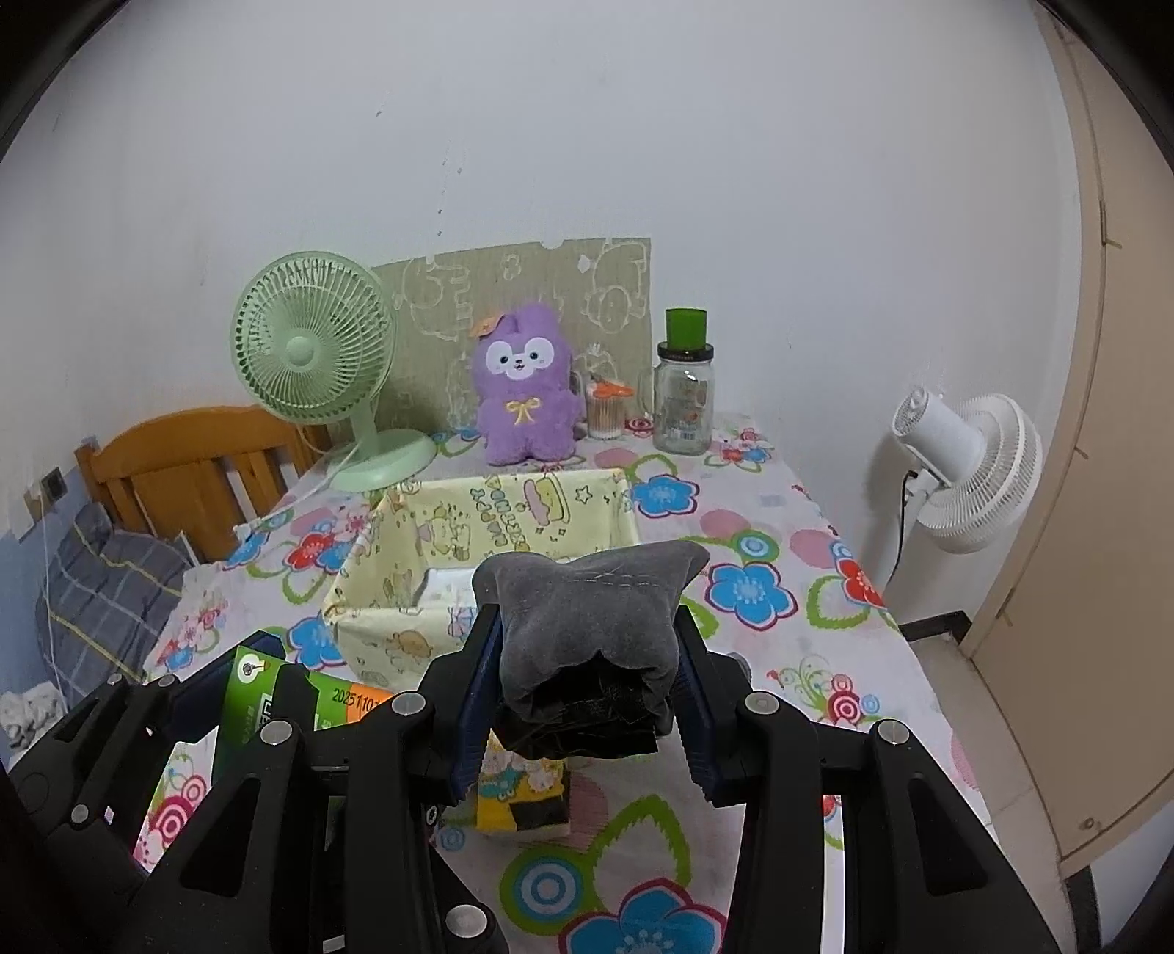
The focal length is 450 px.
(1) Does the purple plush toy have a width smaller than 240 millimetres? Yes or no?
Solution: Yes
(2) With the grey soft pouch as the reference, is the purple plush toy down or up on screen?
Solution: up
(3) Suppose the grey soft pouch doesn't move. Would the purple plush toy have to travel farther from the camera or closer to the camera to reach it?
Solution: closer
